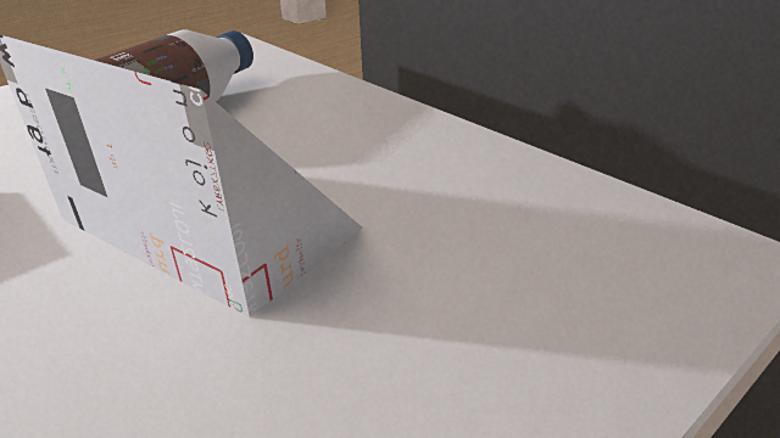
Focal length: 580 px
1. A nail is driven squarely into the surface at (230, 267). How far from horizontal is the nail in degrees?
0
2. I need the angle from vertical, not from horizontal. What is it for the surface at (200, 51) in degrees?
41
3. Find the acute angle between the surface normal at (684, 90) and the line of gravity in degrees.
90
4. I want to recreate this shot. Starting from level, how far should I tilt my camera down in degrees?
33
